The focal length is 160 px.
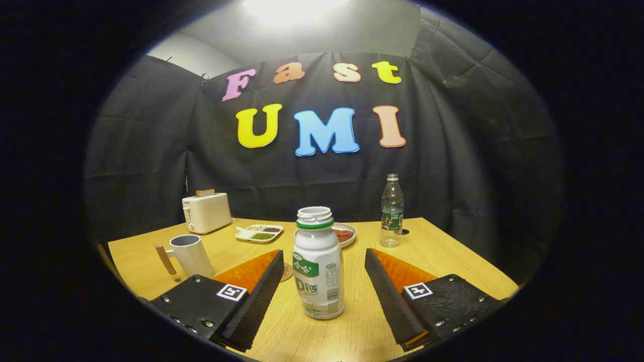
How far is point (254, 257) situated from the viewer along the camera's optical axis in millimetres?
369

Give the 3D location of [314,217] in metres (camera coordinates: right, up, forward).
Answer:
(-0.009, -0.031, 0.144)

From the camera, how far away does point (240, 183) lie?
35.62 inches

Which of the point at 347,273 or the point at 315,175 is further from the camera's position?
the point at 315,175

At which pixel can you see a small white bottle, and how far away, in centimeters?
[318,264], 13.5 centimeters

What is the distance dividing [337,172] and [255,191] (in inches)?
19.13

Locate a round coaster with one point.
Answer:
(287, 272)

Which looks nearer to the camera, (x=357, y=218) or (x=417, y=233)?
(x=417, y=233)

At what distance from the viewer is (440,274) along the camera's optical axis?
0.774ft

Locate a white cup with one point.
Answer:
(191, 255)

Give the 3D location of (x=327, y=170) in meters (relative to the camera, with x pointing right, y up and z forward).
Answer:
(0.011, 0.103, 0.858)

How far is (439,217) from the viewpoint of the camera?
0.77 metres

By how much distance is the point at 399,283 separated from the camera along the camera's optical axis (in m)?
0.08

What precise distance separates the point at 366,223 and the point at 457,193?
578 millimetres

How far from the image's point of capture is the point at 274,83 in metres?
0.83

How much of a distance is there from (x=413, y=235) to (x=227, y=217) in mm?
788

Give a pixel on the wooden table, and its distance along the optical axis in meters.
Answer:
[453, 256], 0.290 meters

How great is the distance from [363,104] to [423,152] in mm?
468

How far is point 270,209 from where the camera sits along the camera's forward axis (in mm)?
902

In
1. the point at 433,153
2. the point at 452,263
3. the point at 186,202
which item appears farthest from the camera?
the point at 433,153

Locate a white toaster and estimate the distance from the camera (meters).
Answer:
[207,212], 0.540 meters

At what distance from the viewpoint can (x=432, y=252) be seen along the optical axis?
339mm

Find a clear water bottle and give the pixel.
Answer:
(392, 211)
